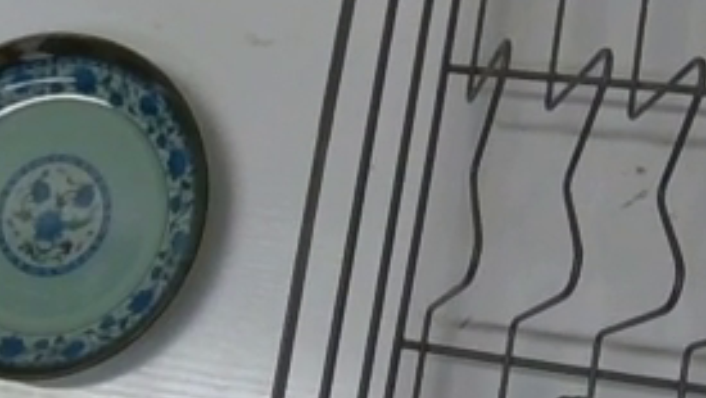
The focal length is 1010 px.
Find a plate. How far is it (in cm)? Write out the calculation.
Position in the image: (47, 178)
Opposite edges: (42, 37), (42, 376)
Size in the image = 376 - 37 = 339 px
Actual size ≈ 14.9 cm
Depth = focal length * actual size / size in the image = 1010 * 14.9 / 339 = 44.4 cm
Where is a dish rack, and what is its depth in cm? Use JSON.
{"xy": [702, 142], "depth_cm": 38.8}
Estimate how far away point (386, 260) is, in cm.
39.7
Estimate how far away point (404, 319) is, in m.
0.398
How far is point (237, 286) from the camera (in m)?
0.416
